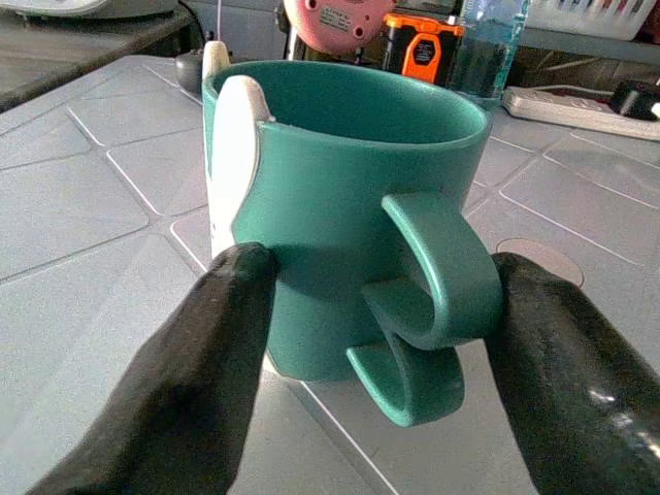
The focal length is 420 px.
Which one is less deep in the scene, the spot at (655, 226) or the spot at (96, 201)?
The spot at (96, 201).
Camera-to-spot at (450, 290) range?
72 mm.
Does the spot at (67, 322) fall at a range of less than 290 mm from the camera?
Yes.
From where this photo was taken, how far away is the spot at (335, 389)?
143 mm.
what is distance of the spot at (138, 160) to the camera
274 mm.
